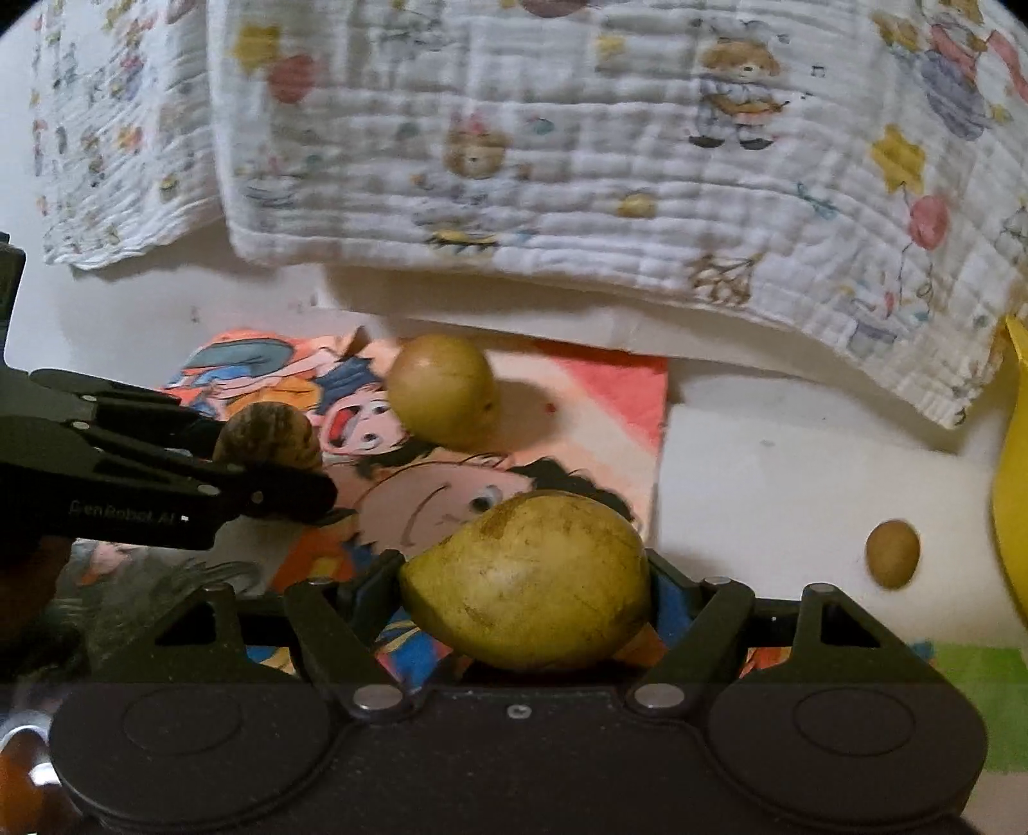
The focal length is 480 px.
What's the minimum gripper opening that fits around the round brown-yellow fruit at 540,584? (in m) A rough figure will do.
around 0.05 m

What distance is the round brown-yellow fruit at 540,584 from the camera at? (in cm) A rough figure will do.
around 10 cm

